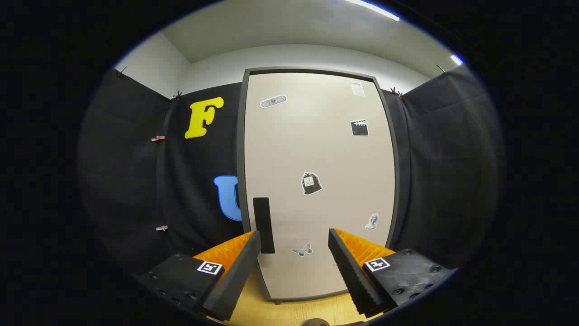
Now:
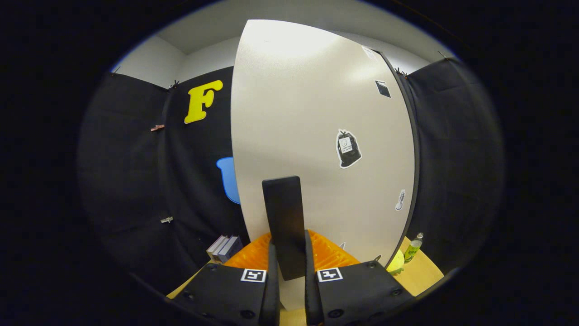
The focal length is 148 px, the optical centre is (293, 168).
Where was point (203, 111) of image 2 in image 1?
[204, 127]
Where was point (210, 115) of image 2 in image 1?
[209, 132]
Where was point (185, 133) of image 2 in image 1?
[185, 148]
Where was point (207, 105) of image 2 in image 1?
[207, 122]
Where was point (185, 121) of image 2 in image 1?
[186, 136]
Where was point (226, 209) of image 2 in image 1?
[220, 223]
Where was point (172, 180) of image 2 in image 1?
[169, 191]
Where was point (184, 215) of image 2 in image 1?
[179, 225]
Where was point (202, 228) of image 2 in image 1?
[196, 239]
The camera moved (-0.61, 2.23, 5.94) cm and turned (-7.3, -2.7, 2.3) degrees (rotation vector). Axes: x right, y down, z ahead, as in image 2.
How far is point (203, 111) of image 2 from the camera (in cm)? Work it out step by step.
In image 1: (204, 127)
Lens distortion: too large to triangulate
Depth by eye ≈ 66.2 cm
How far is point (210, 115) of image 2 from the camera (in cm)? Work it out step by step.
In image 1: (209, 132)
Lens distortion: too large to triangulate
Depth by eye ≈ 66.8 cm
